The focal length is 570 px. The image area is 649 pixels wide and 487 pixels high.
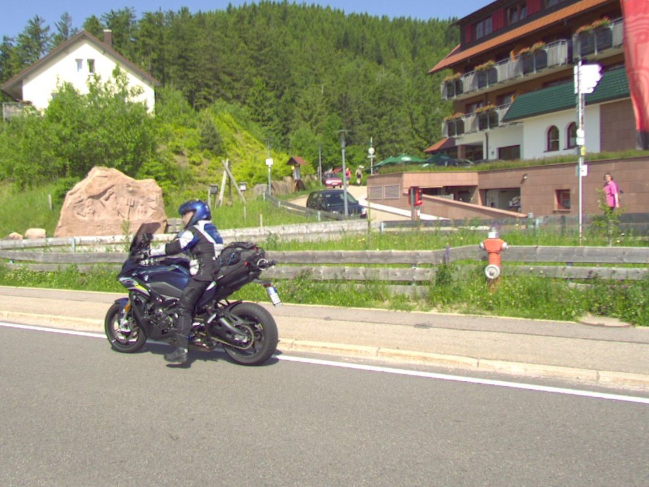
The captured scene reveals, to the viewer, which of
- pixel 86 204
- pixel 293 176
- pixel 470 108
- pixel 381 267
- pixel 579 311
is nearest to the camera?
pixel 579 311

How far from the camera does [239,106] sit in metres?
55.9

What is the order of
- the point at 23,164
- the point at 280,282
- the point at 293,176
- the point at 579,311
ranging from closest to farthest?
the point at 280,282 → the point at 579,311 → the point at 23,164 → the point at 293,176

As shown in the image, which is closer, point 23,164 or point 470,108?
point 23,164

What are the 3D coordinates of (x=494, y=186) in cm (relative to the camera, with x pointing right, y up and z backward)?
(807, 271, -2893)

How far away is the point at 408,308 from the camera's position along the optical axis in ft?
26.8

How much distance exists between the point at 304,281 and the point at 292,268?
260mm

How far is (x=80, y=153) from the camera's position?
80.5ft

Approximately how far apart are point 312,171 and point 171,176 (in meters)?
17.5

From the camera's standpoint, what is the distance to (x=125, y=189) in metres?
18.3

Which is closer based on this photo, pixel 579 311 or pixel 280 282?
pixel 280 282

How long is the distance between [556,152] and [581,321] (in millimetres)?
24313

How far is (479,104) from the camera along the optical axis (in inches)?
1794

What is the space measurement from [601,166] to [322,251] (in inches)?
705

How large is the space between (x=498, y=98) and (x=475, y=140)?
148 inches

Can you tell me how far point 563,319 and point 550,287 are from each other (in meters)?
0.56

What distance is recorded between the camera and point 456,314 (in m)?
7.83

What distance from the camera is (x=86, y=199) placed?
1751cm

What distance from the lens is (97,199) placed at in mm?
17780

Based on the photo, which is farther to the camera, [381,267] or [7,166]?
[7,166]

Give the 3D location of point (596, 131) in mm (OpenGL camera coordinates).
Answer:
(12075, 4938, -27414)

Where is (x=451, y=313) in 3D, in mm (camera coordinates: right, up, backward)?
(1618, -875, -7804)

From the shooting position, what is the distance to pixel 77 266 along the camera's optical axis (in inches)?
470
